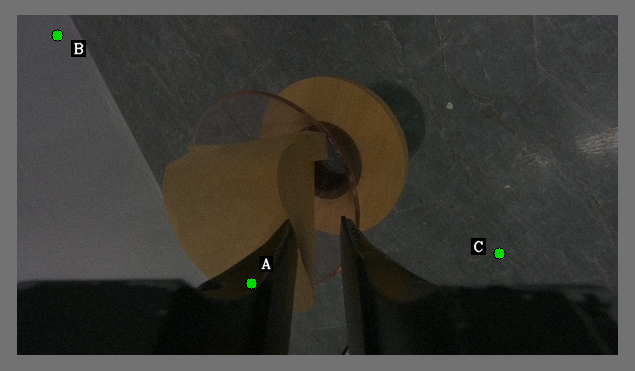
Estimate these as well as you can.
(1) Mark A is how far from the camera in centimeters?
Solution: Roughly 7.4 cm.
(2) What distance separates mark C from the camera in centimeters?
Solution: Around 33.0 cm.
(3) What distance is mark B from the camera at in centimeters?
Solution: About 54.0 cm from the camera.
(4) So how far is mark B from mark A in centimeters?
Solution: approx 71.3 cm
